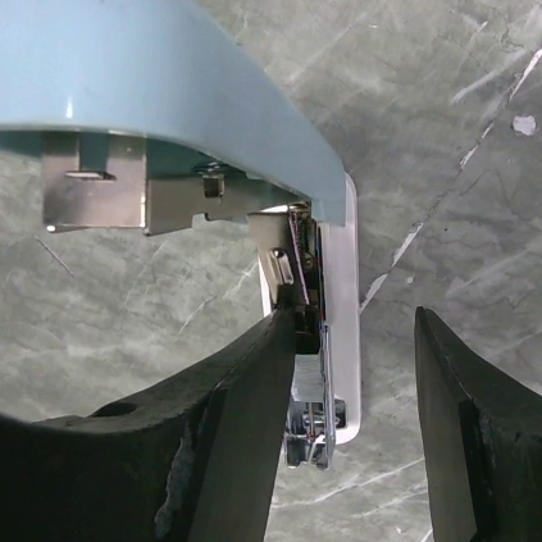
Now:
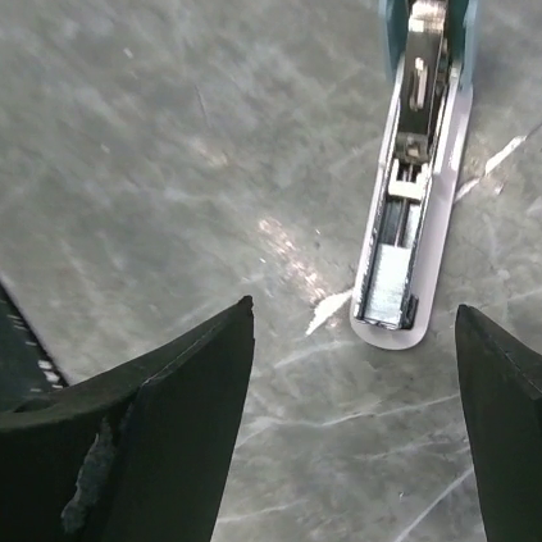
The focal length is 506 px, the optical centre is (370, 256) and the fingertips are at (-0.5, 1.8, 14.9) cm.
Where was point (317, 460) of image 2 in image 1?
[321, 525]
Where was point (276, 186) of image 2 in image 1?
[178, 322]
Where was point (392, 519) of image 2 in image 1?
out of view
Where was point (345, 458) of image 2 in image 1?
[344, 518]
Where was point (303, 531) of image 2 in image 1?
out of view
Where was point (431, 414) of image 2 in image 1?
[406, 475]
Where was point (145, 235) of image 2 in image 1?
[71, 392]
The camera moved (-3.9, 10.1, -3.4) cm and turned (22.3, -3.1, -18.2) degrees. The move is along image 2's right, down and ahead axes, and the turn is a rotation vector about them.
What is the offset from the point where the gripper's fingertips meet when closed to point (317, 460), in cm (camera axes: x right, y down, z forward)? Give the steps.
Match in image 1: (321, 525)
Lens distortion: small
With the camera's turn undone = (321, 525) rotated by (-22.3, 3.1, 18.2) degrees = (187, 815)
Parallax in y = 815 - 460 = 355 px
Pixels from centre = 815 - 256 = 559 px
Depth = (focal length × move down - pixels from centre × move ahead) / parallax = (506 × 10.1 - 559 × (-3.4)) / 355 = (5110.6 - (-1900.6)) / 355 = 7011.2 / 355 = 19.7 cm
Right of the camera = (x - centre x) × depth / focal length = (317 - 370) × 19.7 / 506 = -2.1 cm
Down from the camera = (y - centre y) × depth / focal length = (460 - 256) × 19.7 / 506 = 7.9 cm
From the fingertips = (right, down, depth) - fingertips = (-2.1, 7.9, 19.7) - (-0.5, 1.8, 14.9) = (-1.6, 6.1, 4.8) cm
If I closed now, would that point be between the fingertips? no
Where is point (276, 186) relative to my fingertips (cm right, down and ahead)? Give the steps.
Match in image 1: (178, 322)
Lens distortion: small
With the camera's turn undone = (178, 322) rotated by (-22.3, 3.1, 18.2) degrees = (144, 467)
Parallax in y = 467 - 186 = 281 px
Pixels from centre = 467 - 256 = 211 px
Depth = (focal length × move down - pixels from centre × move ahead) / parallax = (506 × 10.1 - 211 × (-3.4)) / 281 = (5110.6 - (-717.4)) / 281 = 5828 / 281 = 20.7 cm
Right of the camera = (x - centre x) × depth / focal length = (276 - 370) × 20.7 / 506 = -3.8 cm
Down from the camera = (y - centre y) × depth / focal length = (186 - 256) × 20.7 / 506 = -2.9 cm
From the fingertips = (right, down, depth) - fingertips = (-3.8, -2.9, 20.7) - (-0.5, 1.8, 14.9) = (-3.3, -4.7, 5.8) cm
If I closed now, would that point be between the fingertips? no
